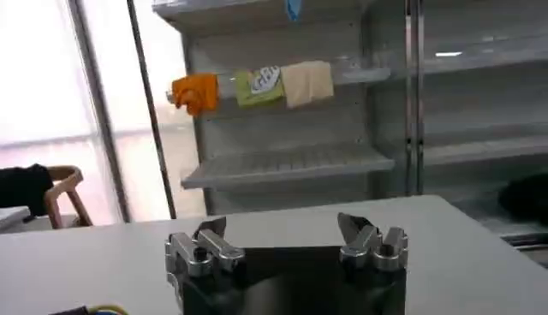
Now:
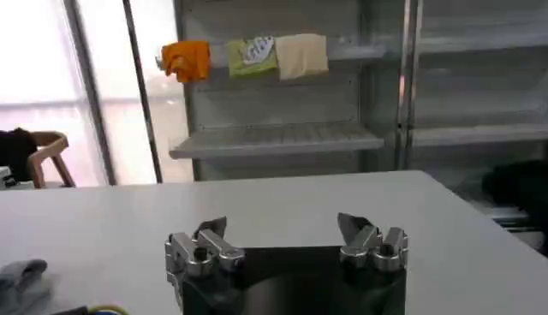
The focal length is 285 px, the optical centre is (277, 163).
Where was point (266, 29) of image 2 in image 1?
[272, 58]
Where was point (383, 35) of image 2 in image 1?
[385, 57]
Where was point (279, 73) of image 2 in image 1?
[286, 100]
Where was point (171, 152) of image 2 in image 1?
[183, 182]
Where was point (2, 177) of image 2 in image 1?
[21, 218]
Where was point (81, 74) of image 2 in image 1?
[95, 110]
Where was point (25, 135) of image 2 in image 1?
[41, 171]
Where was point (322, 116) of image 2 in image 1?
[330, 139]
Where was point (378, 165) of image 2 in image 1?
[390, 186]
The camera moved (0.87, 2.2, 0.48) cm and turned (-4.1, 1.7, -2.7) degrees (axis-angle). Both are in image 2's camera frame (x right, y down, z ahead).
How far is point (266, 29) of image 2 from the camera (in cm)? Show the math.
Match in image 1: (272, 58)
Lens distortion: small
With the camera's turn undone = (272, 58) rotated by (4.1, -1.7, 2.7) degrees = (269, 34)
Parallax in y = 34 − 29 = 5 px, too small to triangulate
Depth ≈ 141.9 cm
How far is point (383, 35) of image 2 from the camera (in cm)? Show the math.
Match in image 1: (385, 57)
Lens distortion: small
With the camera's turn undone = (385, 57) rotated by (4.1, -1.7, 2.7) degrees = (384, 40)
Parallax in y = 40 − 35 = 5 px, too small to triangulate
Depth ≈ 115.3 cm
